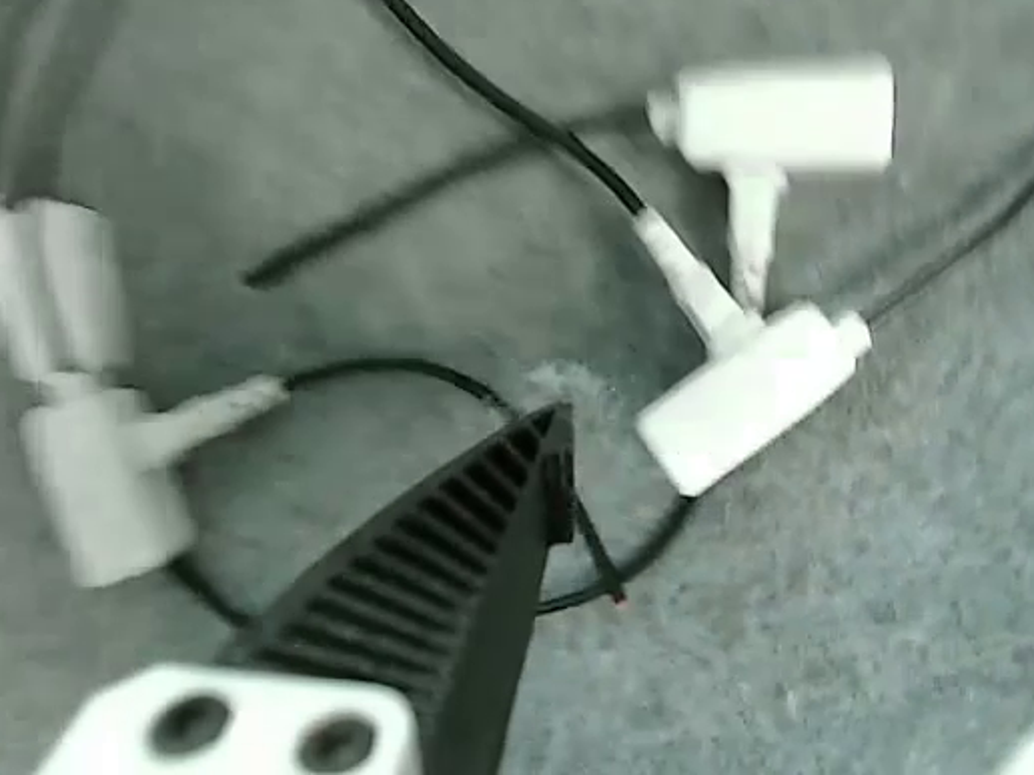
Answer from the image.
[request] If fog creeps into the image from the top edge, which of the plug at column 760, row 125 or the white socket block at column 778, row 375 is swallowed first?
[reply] The plug
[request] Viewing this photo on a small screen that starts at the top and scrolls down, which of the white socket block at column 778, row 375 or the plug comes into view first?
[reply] The plug
